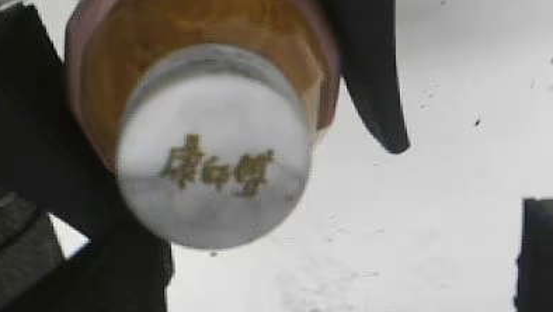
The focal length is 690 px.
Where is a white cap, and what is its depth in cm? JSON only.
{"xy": [215, 146], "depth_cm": 10.3}
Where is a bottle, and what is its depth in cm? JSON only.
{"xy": [202, 55], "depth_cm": 10.8}
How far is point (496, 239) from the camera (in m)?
0.37
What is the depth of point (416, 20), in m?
0.33
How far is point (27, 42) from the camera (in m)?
0.15
